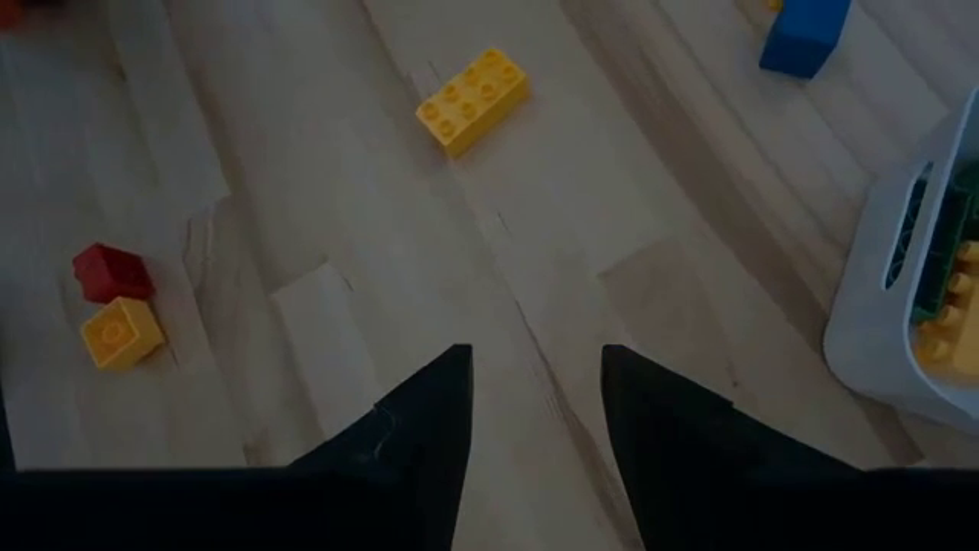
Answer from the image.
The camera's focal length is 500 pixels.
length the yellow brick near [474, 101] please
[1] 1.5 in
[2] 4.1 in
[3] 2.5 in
3
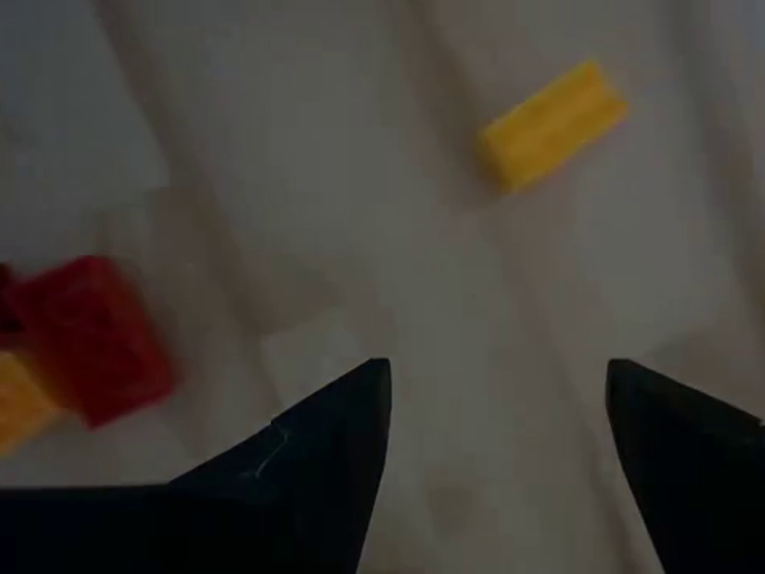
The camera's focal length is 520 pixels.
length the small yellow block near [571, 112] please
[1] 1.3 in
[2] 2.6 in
2
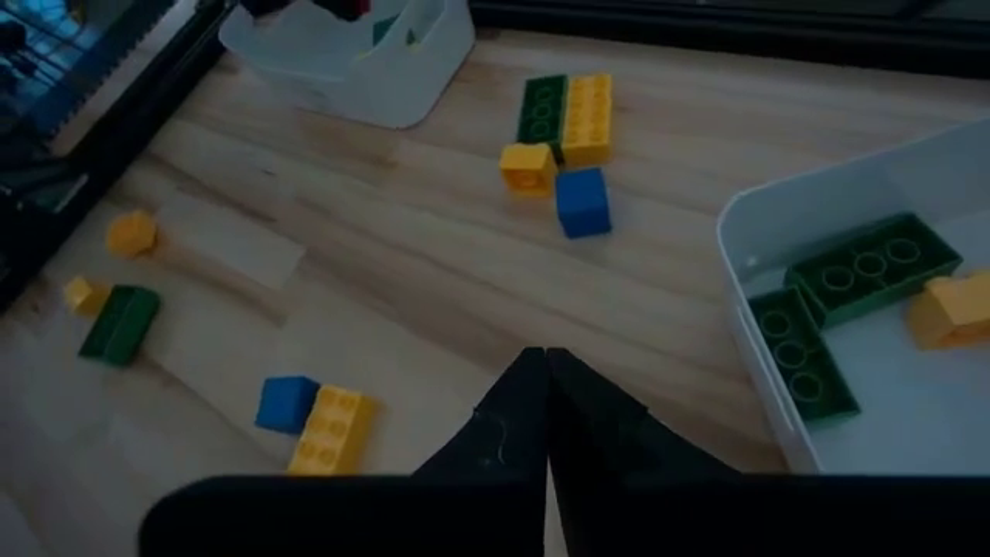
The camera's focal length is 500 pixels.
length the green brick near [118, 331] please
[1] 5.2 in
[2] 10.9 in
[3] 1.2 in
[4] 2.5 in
4
